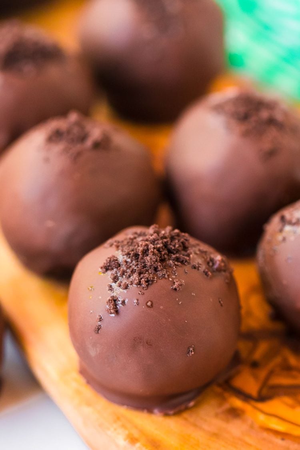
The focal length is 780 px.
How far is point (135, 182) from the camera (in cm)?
17.6
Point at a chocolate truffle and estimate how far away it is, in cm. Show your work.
Position in the image: (153, 319)
Edges: (152, 411), (155, 225)
Span in the image = √((155 − 152)² + (411 − 225)²) = 186 px
True span ≈ 3.5 cm
Distance from the camera = focal length × true span / span in the image = 780 × 3.5 / 186 = 14.7 cm
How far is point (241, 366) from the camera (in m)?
0.163
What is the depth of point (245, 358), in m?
0.165
